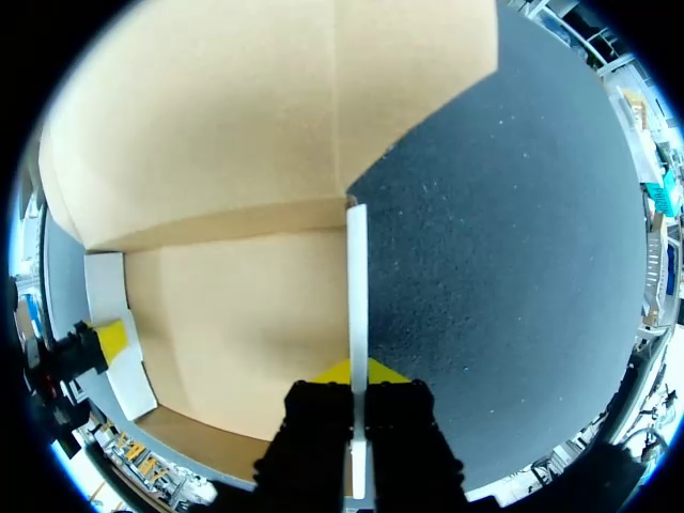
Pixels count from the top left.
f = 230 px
For this image, is the camera closer to pixel (310,315) or not, when compared with pixel (358,255)? Return a boolean.
False
What is the depth value of pixel (203,372), in mm?
105
If I'm looking through this camera, how far away is pixel (374,220), in mm?
104
What is the depth value of pixel (436,247), in mm?
106
How far away from the viewer does pixel (476,368) sit, in mm?
114
Find the distance between pixel (519,414) and the camera. Answer in mm.
121
